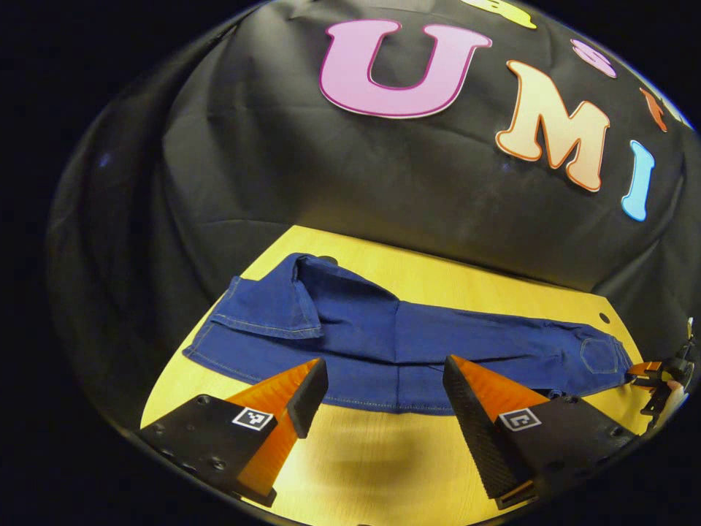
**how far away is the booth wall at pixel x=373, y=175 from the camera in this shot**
447 mm

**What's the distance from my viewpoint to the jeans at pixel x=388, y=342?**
287 mm

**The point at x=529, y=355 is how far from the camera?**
291 mm

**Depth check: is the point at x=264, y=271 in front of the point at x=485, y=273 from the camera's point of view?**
Yep

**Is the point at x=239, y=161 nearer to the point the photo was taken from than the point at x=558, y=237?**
Nope

